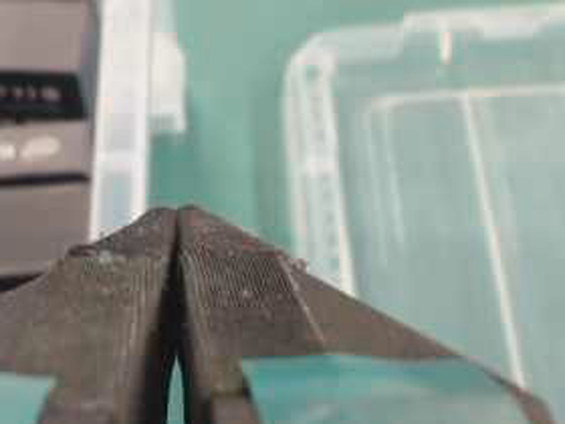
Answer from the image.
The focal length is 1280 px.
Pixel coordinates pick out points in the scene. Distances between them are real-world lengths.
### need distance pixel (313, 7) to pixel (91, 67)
about 0.174 metres

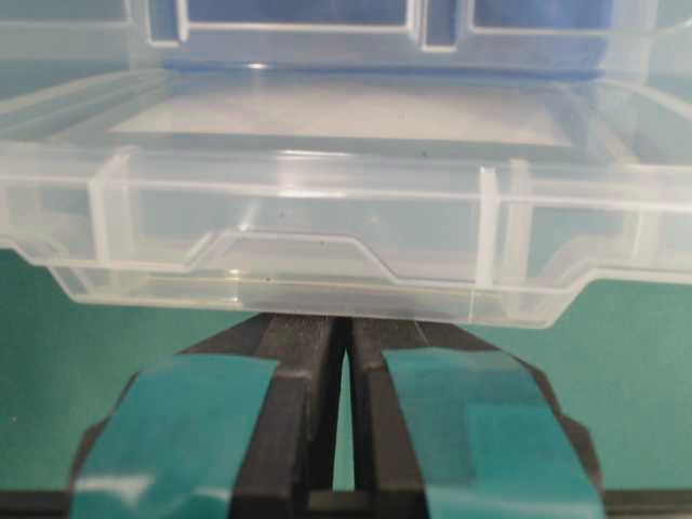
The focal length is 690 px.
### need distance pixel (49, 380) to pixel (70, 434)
about 0.029 metres

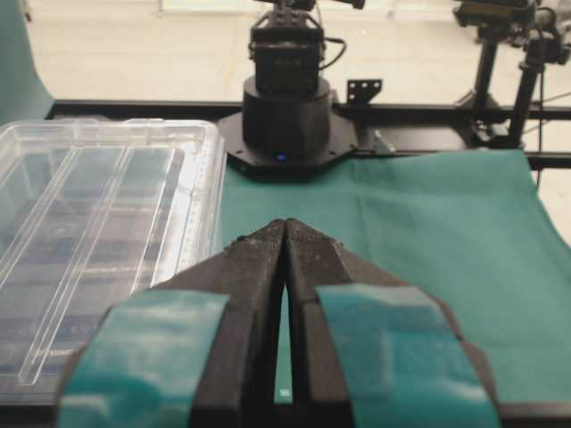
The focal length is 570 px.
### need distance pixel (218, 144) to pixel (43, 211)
about 0.156 metres

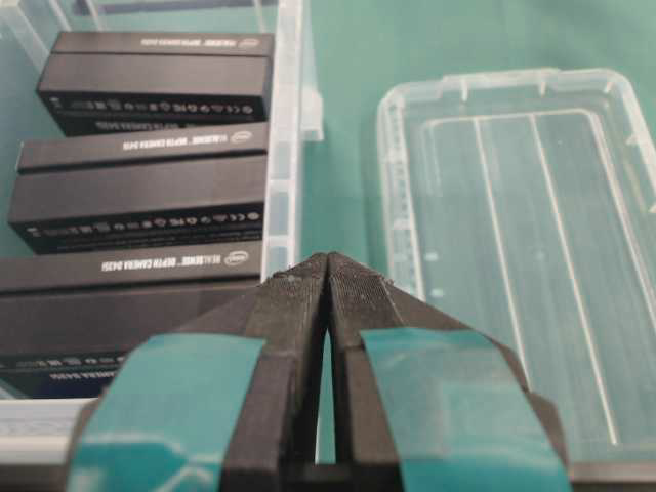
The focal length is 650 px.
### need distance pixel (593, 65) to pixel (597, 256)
about 0.180 metres

